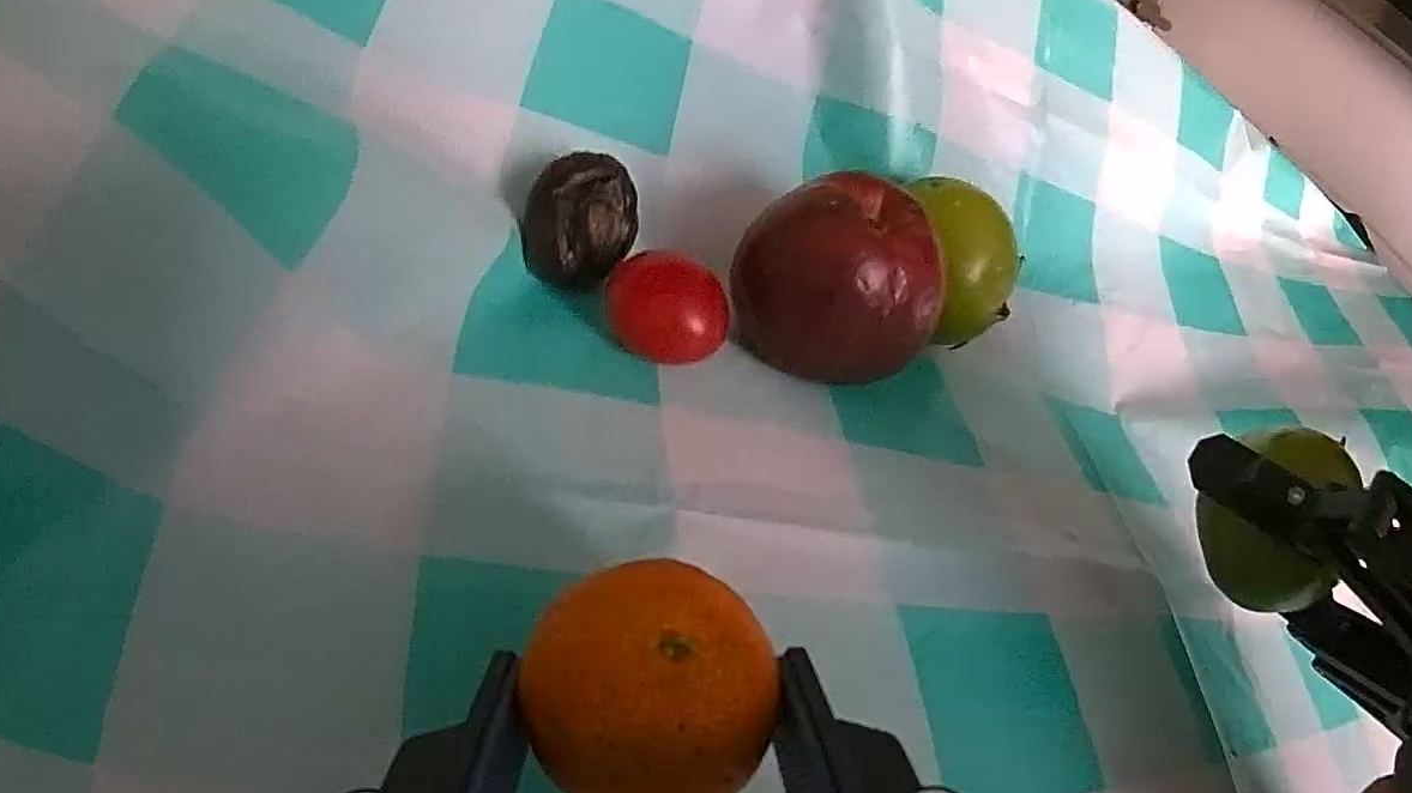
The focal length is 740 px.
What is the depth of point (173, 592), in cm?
11.8
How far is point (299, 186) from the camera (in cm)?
13.3
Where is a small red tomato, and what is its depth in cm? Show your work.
Location: (667, 304)
Edges: (604, 308), (730, 308)
Apparent size = 730 − 604 = 126 px
Physical size ≈ 3.4 cm
Depth = focal length × physical size / apparent size = 740 × 3.4 / 126 = 20.0 cm
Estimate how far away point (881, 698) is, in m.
0.15
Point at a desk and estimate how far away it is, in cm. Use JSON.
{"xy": [59, 206], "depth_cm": 8.5}
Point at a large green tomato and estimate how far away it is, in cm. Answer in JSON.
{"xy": [1257, 556], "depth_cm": 15.9}
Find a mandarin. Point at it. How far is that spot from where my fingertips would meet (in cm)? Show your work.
Where the fingertips would meet: pixel (653, 685), depth ≈ 13.1 cm
Mandarin: pixel (649, 688), depth ≈ 10.1 cm
Ahead = object depth − fingertip depth = 10.1 − 13.1 = -3.0 cm
Right of the fingertips ≈ -0.1 cm
Down from the fingertips ≈ -0.8 cm
Total distance = √(ahead² + right² + down²) = √((-3.0)² + (-0.1)² + (-0.8)²) = 3.1 cm
